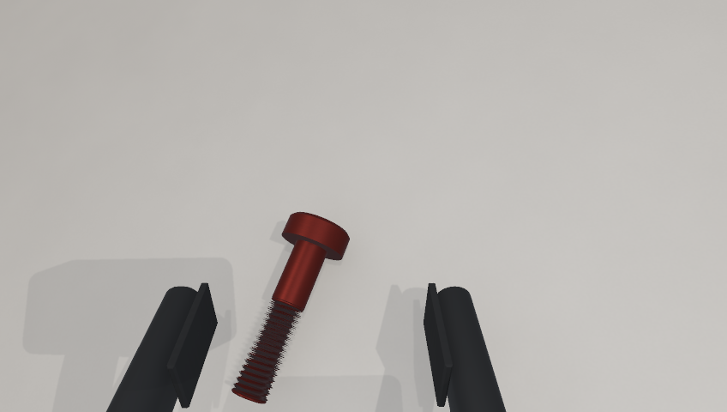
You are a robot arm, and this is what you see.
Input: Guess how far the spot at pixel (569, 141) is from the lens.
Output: 15.9 cm
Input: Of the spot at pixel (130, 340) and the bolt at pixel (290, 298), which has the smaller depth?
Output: the bolt at pixel (290, 298)
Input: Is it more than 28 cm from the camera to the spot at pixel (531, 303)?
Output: nope
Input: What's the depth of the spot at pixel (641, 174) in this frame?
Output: 14.8 cm
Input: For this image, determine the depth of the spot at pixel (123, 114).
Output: 22.4 cm
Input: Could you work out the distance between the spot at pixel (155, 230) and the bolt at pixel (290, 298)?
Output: 8.2 cm
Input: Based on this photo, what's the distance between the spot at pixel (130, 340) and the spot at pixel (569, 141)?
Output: 18.1 cm
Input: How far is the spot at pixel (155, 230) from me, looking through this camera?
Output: 18.7 cm
